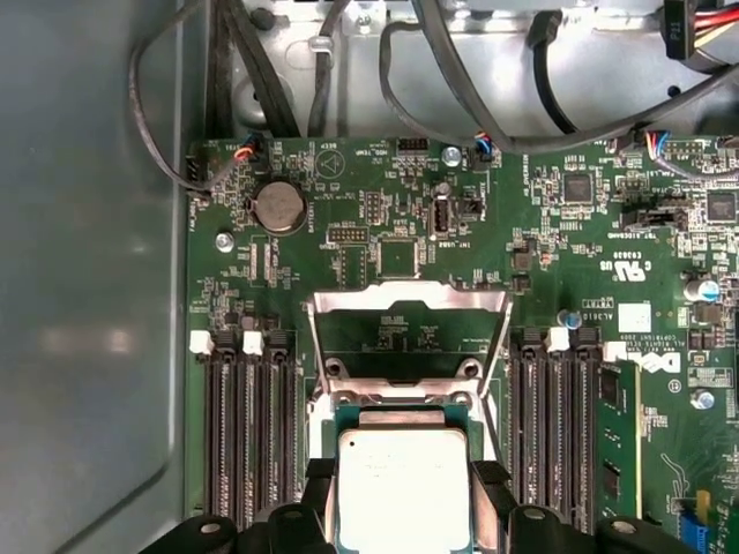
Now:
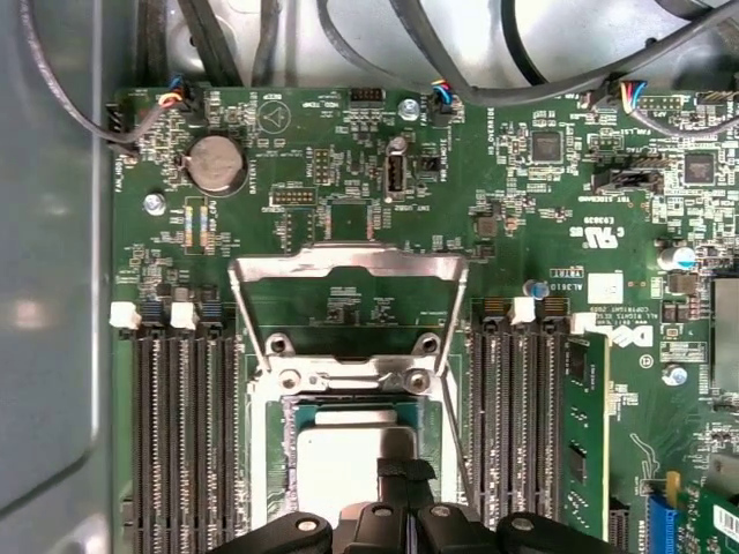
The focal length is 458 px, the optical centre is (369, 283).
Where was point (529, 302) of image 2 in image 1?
[564, 332]
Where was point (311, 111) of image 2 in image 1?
[363, 158]
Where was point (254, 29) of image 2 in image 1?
[309, 83]
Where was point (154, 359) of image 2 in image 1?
[222, 381]
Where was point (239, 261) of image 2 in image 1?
[315, 295]
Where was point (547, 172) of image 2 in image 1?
[578, 211]
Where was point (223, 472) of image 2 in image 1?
[284, 484]
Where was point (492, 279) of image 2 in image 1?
[528, 309]
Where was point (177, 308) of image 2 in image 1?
[248, 336]
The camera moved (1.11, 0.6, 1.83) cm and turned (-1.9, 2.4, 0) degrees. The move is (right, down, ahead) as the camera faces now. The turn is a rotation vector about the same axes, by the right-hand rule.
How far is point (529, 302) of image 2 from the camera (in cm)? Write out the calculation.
Match in image 1: (564, 332)
Lens distortion: small
With the camera's turn undone = (564, 332) rotated by (1.9, -2.4, 0) degrees = (541, 316)
Shift in y = 316 - 302 = 14 px
Pixels from centre = 316 - 283 = 33 px
Depth = (focal length · move down - pixels from centre · move ahead) / shift = (458 · 0.6 - 33 · 1.83) / 14 = (274.8 - 60.39) / 14 = 214.41 / 14 = 15.3 cm
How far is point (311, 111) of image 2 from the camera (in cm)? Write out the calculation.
Match in image 1: (363, 158)
Lens distortion: small
With the camera's turn undone = (363, 158) rotated by (1.9, -2.4, 0) degrees = (344, 141)
Shift in x = 344 - 311 = 33 px
Pixels from centre = 344 - 369 = -25 px
Depth = (focal length · move right - pixels from centre · move ahead) / shift = (458 · 1.11 - (-25) · 1.83) / 33 = (508.38 - (-45.75)) / 33 = 554.13 / 33 = 16.8 cm
